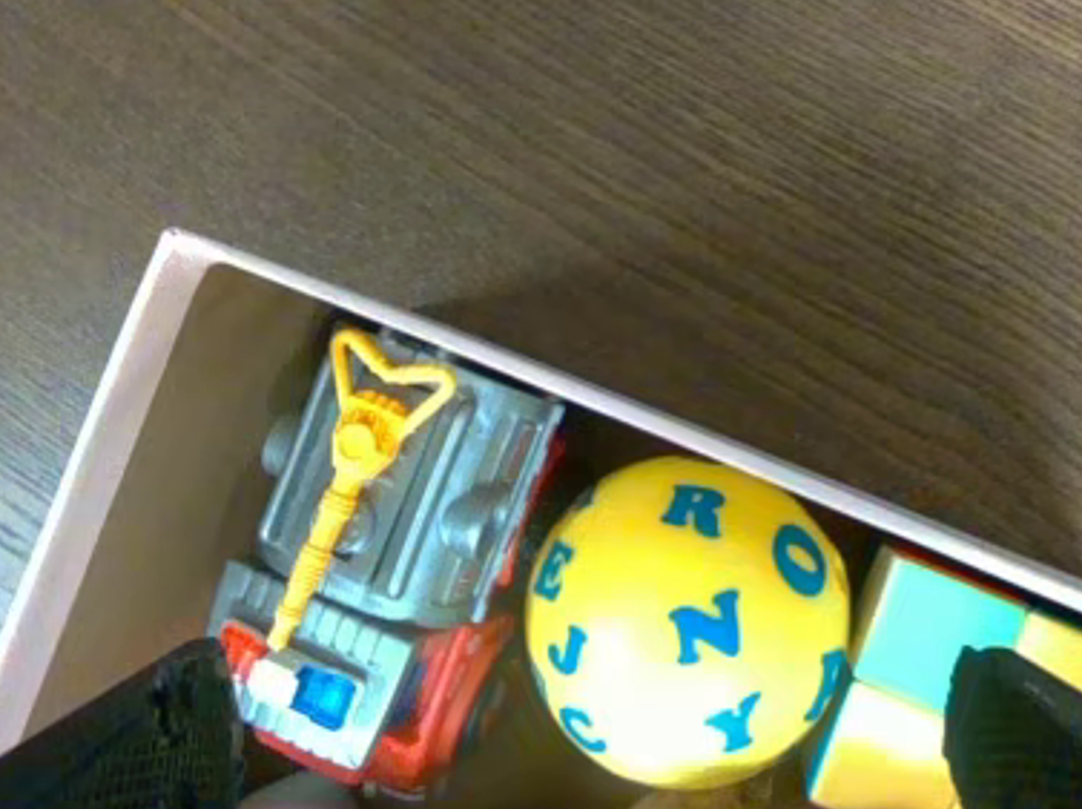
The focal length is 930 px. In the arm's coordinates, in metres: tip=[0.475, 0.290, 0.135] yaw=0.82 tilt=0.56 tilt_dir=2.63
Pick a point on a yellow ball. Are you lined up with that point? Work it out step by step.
Yellow ball: at (684, 621)
Spot straight below the gripper: (663, 589)
Offset right in the picture ≈ 0.004 m
Offset up in the picture ≈ -0.004 m
Picture right, in the arm's axes = (cos(yaw), sin(yaw)) = (cos(0.82), sin(0.82)) = (0.682, 0.731)
Picture up, in the arm's axes = (-sin(yaw), cos(yaw)) = (-0.731, 0.682)
Move = offset right · picture right + offset up · picture up = 0.004 · (0.682, 0.731) + (-0.004) · (-0.731, 0.682) = (0.006, 0.000) m
New position = tip + move = (0.475, 0.290) + (0.006, 0.000) = (0.481, 0.290) m
Length of the move = √(0.006² + 0.000²) = 0.006 m
Lined up (within 0.02 m)? 0.006 < 0.02, so yes
